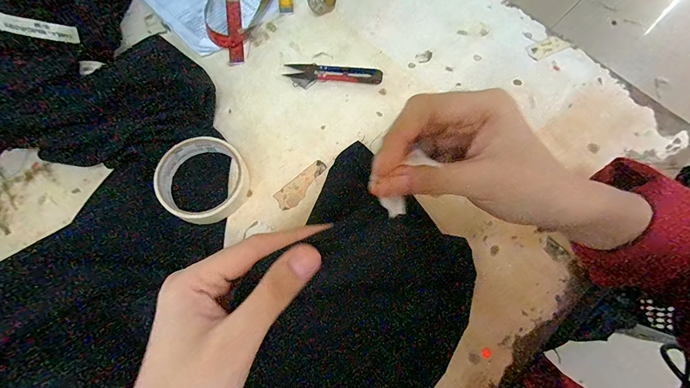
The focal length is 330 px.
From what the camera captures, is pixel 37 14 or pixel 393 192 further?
pixel 37 14

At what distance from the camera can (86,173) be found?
356mm

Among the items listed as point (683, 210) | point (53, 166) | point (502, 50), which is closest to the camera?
point (683, 210)

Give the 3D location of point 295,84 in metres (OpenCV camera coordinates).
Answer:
(-0.059, -0.131, 0.396)

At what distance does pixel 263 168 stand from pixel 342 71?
152 millimetres

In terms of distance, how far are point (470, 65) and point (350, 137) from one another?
0.587 ft

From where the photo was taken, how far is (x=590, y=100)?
39.0 centimetres

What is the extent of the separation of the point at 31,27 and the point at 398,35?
37.9cm

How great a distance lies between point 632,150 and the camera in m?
0.364

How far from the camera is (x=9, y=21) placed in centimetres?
29.1

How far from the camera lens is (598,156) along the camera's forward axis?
36.5 cm

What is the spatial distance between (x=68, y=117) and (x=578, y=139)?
56.8 cm

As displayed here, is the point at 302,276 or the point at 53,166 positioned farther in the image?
the point at 53,166

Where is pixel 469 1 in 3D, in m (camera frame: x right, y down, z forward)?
(0.165, -0.255, 0.436)

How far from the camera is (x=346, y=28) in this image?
424 millimetres

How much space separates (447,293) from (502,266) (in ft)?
0.252

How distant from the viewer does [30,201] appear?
346 mm

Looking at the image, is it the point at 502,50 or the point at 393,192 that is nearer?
the point at 393,192

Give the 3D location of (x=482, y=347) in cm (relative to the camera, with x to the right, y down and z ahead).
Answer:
(12.8, 14.2, 30.7)

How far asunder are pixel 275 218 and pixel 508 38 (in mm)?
365

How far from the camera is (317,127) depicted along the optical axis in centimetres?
37.8

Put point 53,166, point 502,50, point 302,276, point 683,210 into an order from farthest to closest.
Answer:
point 502,50
point 53,166
point 683,210
point 302,276

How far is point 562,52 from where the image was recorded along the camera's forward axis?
1.336ft
